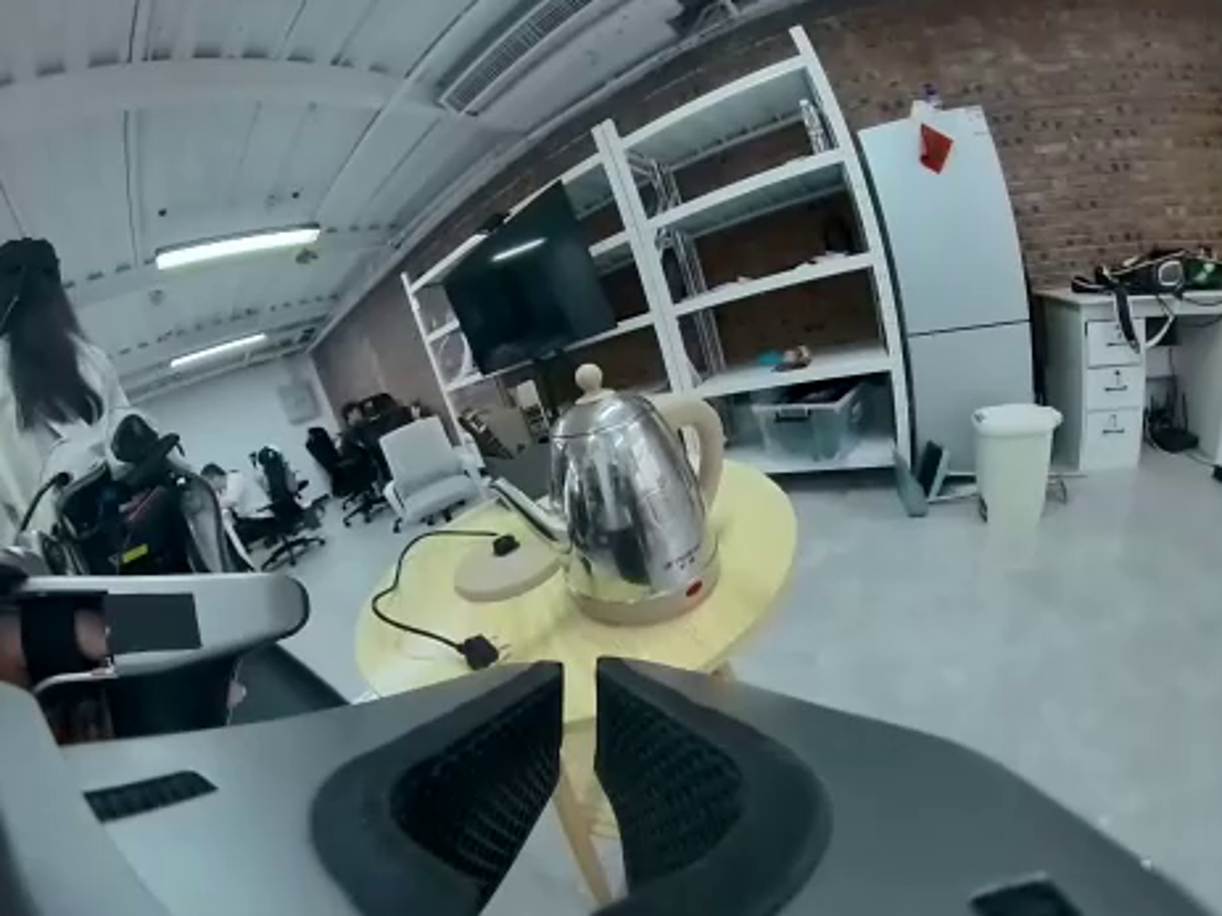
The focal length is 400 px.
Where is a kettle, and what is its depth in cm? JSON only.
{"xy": [629, 534], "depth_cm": 32.4}
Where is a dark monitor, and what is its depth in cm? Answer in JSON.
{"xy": [523, 294], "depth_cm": 198.9}
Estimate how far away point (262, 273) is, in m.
3.261
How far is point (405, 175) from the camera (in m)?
2.766
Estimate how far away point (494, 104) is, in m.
1.872
